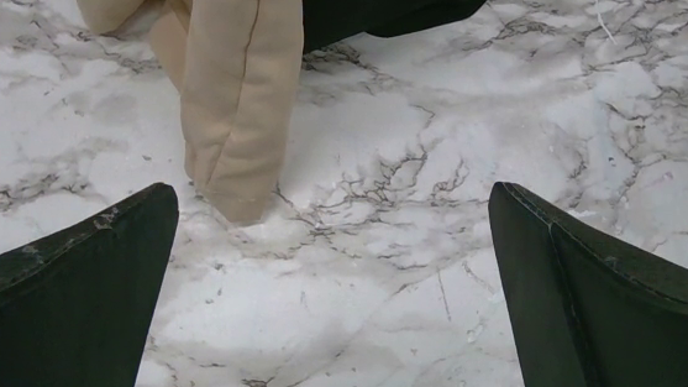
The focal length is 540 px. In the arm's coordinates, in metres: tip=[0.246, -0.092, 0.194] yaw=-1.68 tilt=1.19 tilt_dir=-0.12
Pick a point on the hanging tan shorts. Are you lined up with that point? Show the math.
Hanging tan shorts: pixel (242, 10)
Spot straight below the gripper: (333, 253)
Offset right in the image ≈ -0.034 m
Offset up in the image ≈ 0.069 m
Image right, in the arm's axes = (cos(yaw), sin(yaw)) = (cos(-1.68), sin(-1.68)) = (-0.109, -0.994)
Image up, in the arm's axes = (-sin(yaw), cos(yaw)) = (0.994, -0.109)
Move = offset right * image right + offset up * image up = -0.034 * (-0.109, -0.994) + 0.069 * (0.994, -0.109) = (0.072, 0.026) m
New position = tip + move = (0.246, -0.092) + (0.072, 0.026) = (0.318, -0.066) m
Distance to move = sqrt(0.072^2 + 0.026^2) = 0.077 m
Lined up (within 0.02 m)? 0.077 >= 0.02, so no
